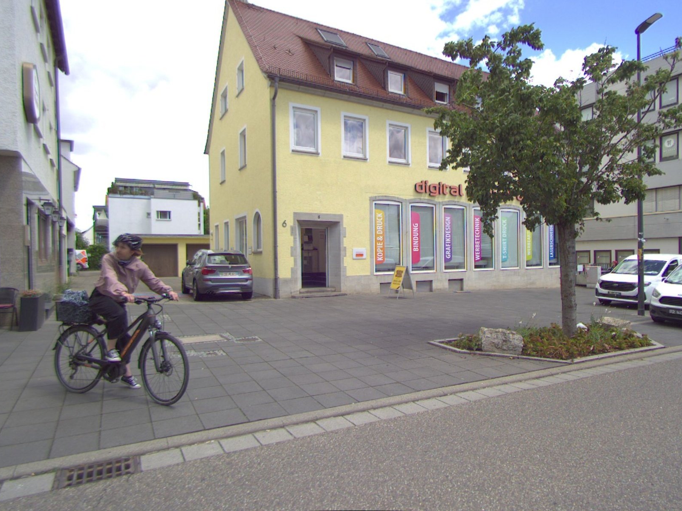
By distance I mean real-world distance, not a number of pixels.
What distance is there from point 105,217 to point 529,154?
171ft

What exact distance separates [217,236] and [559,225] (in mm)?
18922

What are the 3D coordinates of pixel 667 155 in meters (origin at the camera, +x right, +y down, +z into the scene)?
(22.67, -6.70, 28.15)

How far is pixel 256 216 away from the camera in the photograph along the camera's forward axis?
1658 centimetres

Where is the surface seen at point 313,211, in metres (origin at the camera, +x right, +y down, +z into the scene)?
(-1.01, -1.55, 15.32)

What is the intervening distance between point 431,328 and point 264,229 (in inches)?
326

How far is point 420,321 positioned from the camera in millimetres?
9409

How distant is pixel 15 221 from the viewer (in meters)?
8.47

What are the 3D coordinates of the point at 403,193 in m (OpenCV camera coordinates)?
(2.59, -2.44, 17.20)

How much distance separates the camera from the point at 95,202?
4995 cm

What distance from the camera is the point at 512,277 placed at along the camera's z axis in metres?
20.2

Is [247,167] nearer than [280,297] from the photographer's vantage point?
No

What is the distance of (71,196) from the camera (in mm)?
27165

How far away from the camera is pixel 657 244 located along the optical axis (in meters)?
25.5

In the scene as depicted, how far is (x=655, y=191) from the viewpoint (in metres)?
28.7

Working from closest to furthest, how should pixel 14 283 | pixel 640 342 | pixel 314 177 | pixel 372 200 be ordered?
pixel 640 342 < pixel 14 283 < pixel 314 177 < pixel 372 200

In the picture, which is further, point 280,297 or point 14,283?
point 280,297

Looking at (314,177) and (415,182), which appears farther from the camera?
(415,182)

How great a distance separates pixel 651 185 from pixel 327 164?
26329 mm

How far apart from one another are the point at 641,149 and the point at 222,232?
17784 mm

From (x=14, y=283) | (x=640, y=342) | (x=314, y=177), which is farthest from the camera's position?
(x=314, y=177)

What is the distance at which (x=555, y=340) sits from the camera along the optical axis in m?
7.36

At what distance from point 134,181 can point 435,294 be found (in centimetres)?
4383
